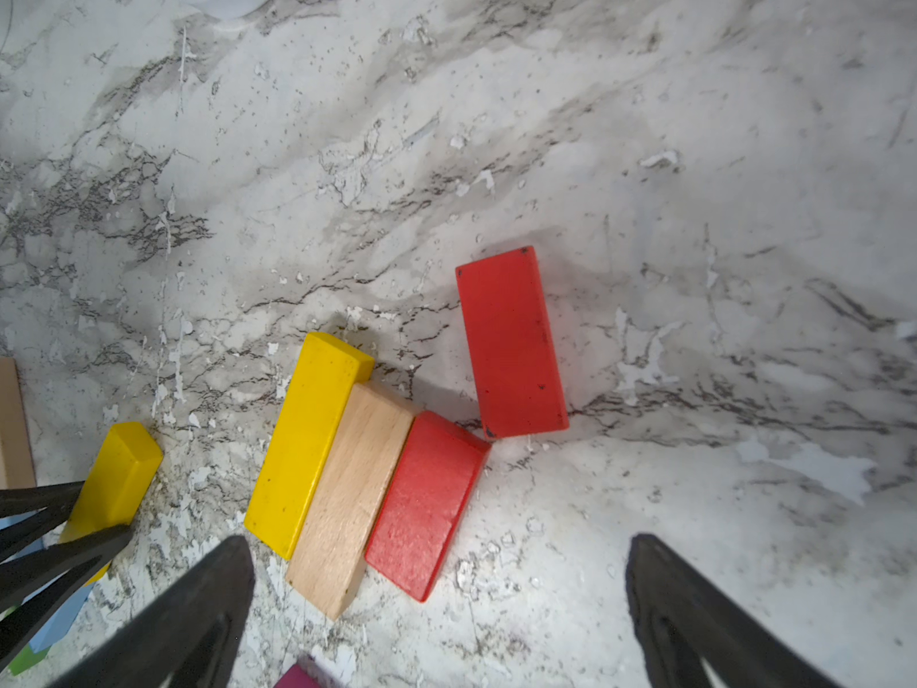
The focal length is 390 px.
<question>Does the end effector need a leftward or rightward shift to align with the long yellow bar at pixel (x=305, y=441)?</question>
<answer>left</answer>
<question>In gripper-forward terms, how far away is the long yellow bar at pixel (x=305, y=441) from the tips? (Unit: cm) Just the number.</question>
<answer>6.9</answer>
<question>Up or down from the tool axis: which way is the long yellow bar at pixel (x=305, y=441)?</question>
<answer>down</answer>
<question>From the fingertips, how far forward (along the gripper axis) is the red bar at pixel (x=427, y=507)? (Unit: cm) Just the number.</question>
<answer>4.4</answer>
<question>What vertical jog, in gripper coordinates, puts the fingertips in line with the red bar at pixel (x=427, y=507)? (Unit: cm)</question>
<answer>down 3.2</answer>
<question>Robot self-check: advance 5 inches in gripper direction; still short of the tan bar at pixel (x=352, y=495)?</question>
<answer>No.</answer>
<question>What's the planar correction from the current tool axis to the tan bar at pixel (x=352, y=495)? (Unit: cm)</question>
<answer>left 3.3 / down 3.7</answer>
